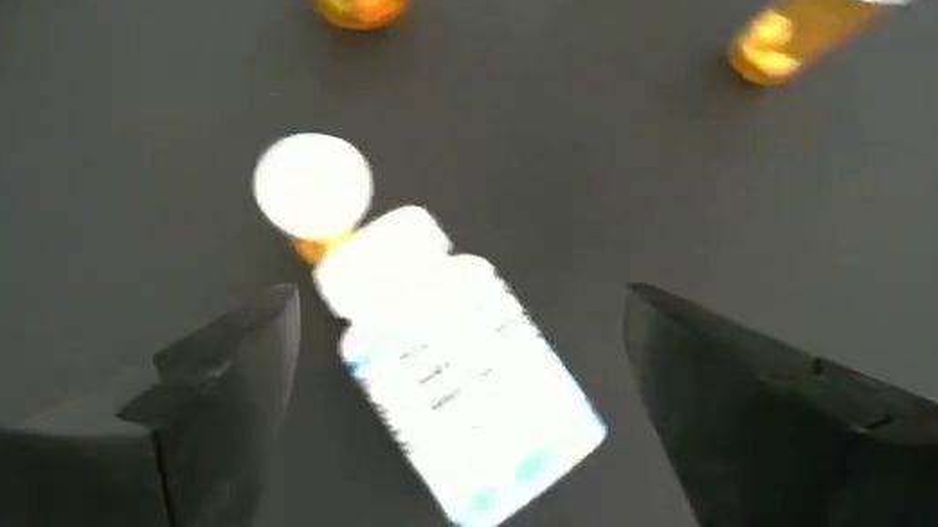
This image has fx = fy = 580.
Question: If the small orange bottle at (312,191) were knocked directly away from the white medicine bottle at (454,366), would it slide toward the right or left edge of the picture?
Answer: left

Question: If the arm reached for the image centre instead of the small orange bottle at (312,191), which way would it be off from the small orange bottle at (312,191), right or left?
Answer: right

